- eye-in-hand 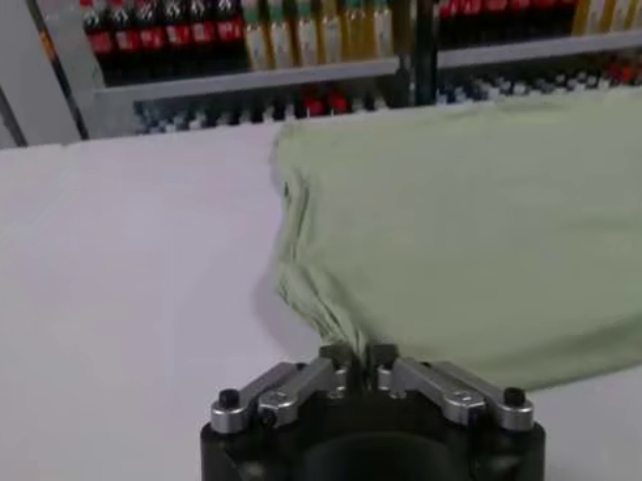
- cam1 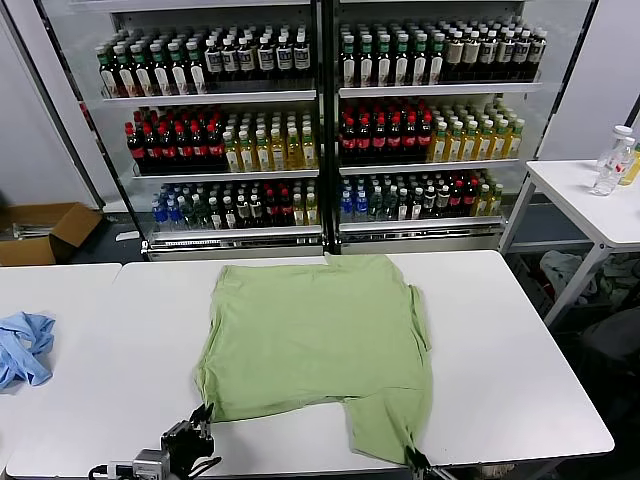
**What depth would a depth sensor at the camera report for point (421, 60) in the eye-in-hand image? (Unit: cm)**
116.7 cm

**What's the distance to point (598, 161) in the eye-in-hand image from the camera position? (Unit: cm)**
44.4 cm

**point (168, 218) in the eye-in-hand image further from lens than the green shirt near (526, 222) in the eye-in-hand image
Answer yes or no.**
yes

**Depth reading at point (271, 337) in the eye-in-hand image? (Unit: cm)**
28.8 cm

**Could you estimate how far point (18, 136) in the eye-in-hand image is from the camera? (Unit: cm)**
187.2 cm

